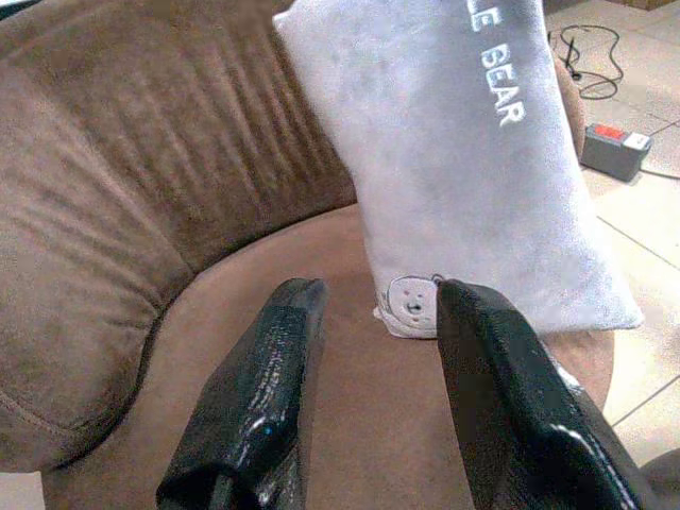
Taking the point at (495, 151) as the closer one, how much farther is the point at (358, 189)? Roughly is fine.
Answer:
Roughly 78 millimetres farther from the camera.
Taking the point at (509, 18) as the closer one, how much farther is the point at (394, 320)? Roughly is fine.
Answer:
Roughly 164 millimetres farther from the camera.
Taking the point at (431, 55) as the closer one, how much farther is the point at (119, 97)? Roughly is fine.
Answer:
Roughly 165 millimetres farther from the camera.
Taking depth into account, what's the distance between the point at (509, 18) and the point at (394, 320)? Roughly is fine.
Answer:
Straight line: 320 millimetres.
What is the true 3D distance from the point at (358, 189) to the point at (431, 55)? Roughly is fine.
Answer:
148 millimetres or so.
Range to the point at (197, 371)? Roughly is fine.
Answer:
537 millimetres from the camera.
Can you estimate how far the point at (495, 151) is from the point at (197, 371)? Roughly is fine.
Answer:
About 426 millimetres, straight-line.
